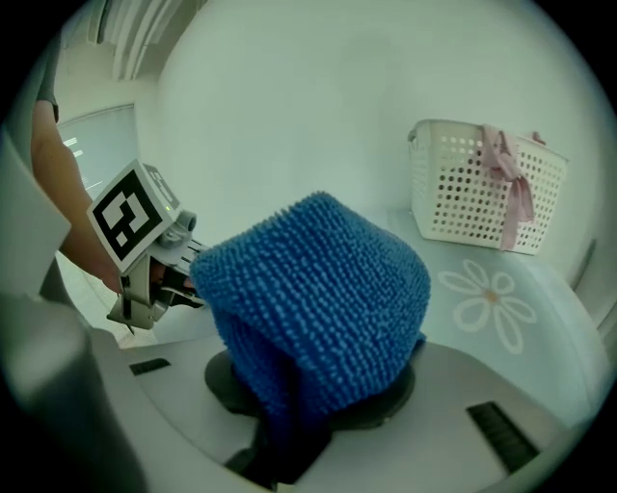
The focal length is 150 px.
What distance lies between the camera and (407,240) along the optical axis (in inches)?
10.42

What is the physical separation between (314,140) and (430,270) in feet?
1.723

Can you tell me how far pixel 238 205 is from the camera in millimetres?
582

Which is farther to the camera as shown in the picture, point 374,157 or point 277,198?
point 277,198

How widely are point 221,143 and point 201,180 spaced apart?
189 millimetres

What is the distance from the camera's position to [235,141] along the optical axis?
46.4 cm

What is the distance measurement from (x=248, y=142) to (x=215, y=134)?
16.3 cm

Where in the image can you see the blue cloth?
(313, 289)

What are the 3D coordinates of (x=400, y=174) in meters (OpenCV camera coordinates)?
(0.287, -0.226, 0.391)

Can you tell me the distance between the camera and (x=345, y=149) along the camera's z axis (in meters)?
0.437

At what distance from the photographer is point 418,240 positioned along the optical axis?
25.6 cm

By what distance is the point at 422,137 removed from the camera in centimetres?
18.1

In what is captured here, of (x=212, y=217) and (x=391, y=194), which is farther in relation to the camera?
(x=212, y=217)

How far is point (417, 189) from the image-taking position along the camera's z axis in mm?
289

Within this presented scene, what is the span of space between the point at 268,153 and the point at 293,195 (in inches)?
7.48

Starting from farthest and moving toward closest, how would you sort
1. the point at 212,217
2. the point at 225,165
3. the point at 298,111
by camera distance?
the point at 212,217 → the point at 225,165 → the point at 298,111

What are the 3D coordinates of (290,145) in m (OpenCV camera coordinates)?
(-0.070, -0.363, 0.464)

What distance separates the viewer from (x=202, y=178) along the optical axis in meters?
0.536
